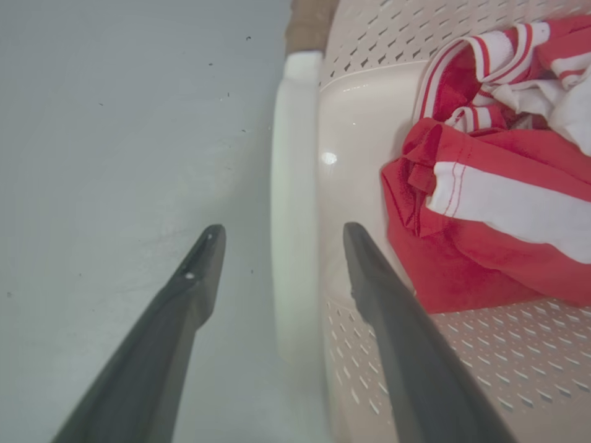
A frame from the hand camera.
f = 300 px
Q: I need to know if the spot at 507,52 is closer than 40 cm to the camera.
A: yes
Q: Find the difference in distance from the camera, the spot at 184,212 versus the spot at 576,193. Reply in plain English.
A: About 6.0 cm.
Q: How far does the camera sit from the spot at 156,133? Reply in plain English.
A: The camera is 23.1 cm from the spot at 156,133.
